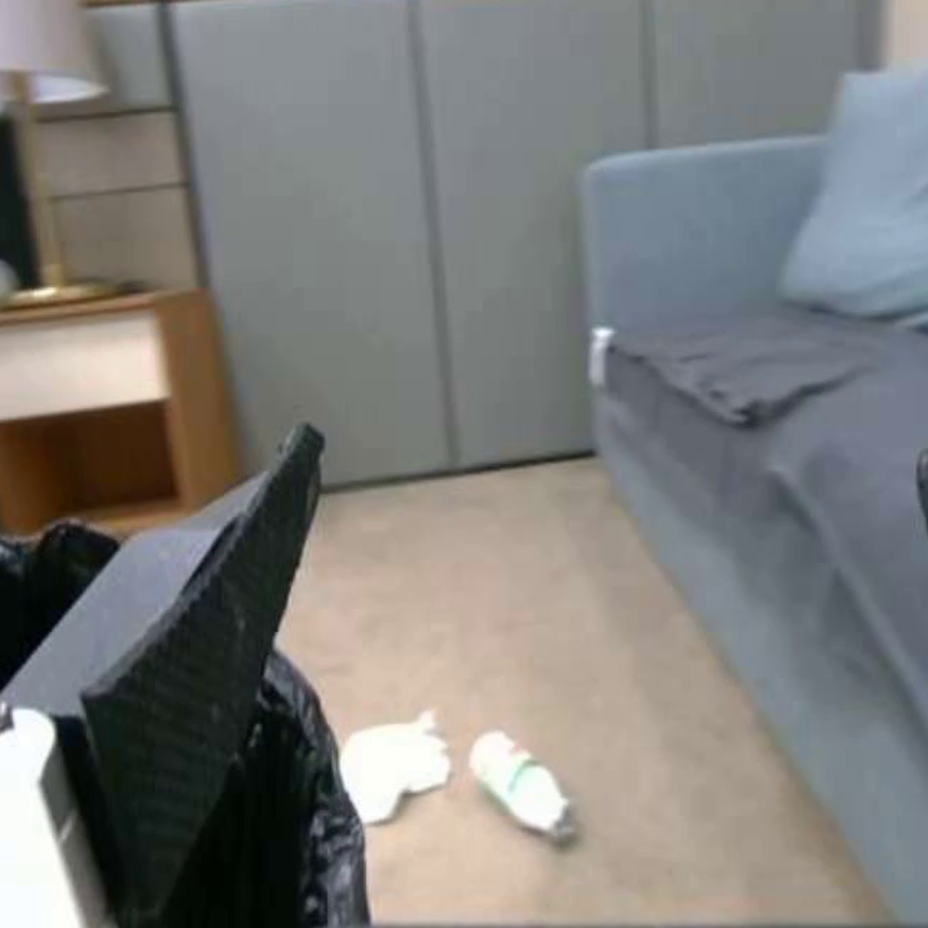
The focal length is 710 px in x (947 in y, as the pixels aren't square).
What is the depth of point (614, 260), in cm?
159.3
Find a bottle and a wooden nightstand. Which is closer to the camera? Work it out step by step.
Bottle: at (504, 767), depth ≈ 77.5 cm
Wooden nightstand: at (102, 405), depth ≈ 142.0 cm
Comparison: 77.5 < 142.0
Closer to the camera: bottle
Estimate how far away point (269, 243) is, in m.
1.687
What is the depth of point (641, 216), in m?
1.582
